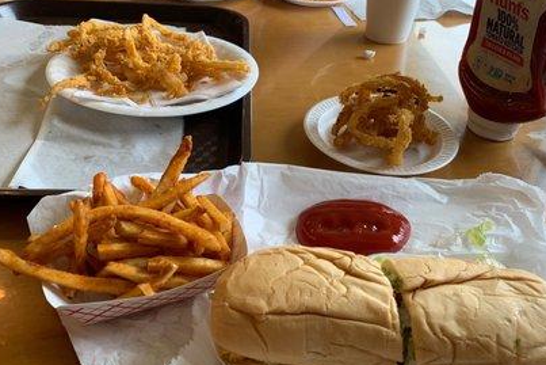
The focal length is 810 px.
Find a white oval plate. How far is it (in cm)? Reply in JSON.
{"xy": [171, 107], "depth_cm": 81.0}
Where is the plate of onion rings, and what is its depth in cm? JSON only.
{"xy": [384, 128], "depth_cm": 78.7}
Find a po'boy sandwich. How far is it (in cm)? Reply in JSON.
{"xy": [404, 330], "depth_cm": 56.5}
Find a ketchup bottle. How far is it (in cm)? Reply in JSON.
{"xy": [525, 26], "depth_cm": 73.7}
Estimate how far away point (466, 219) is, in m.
0.69
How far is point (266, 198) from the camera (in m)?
0.69
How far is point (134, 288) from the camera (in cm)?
58.6
